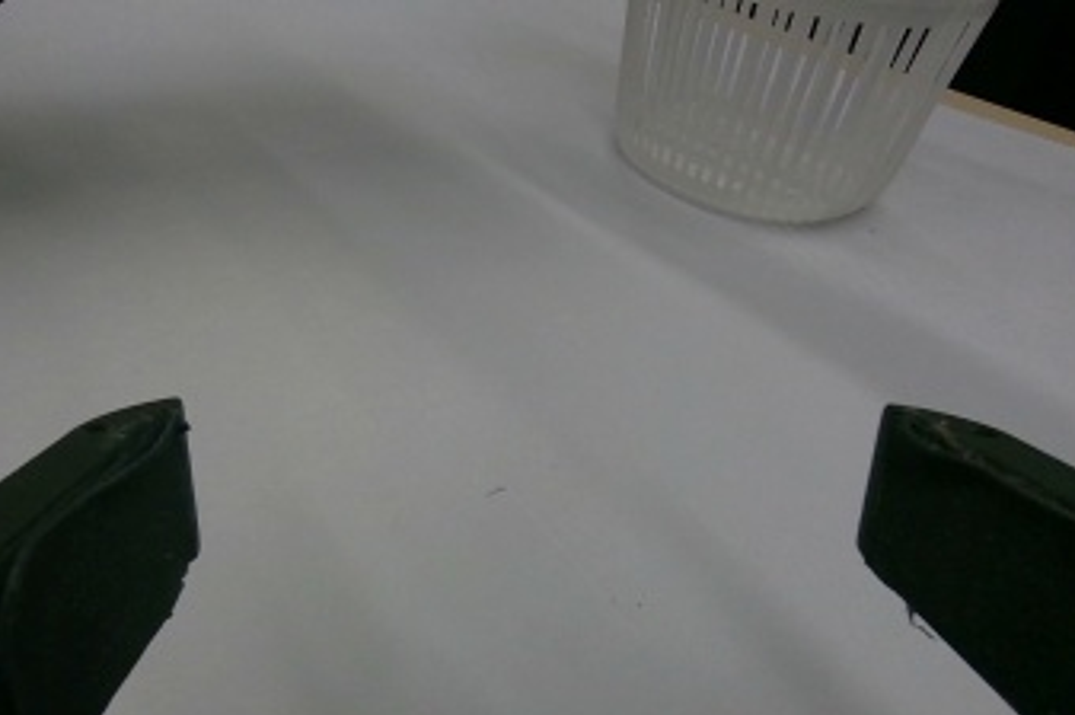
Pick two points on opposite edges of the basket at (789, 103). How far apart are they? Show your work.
Real size ≈ 12.3 cm
Edges: (617, 113), (929, 113)
Size in the image = 929 - 617 = 312 px
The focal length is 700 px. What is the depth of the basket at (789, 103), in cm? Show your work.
Distance from the camera = focal length * real size / size in the image = 700 * 12.3 / 312 = 27.6 cm
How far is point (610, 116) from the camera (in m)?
0.377
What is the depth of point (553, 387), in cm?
22.0
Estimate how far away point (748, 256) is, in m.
0.279
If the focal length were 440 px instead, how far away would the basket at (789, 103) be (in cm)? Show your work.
Distance from the camera = focal length * real size / size in the image = 440 * 12.3 / 312 = 17.3 cm
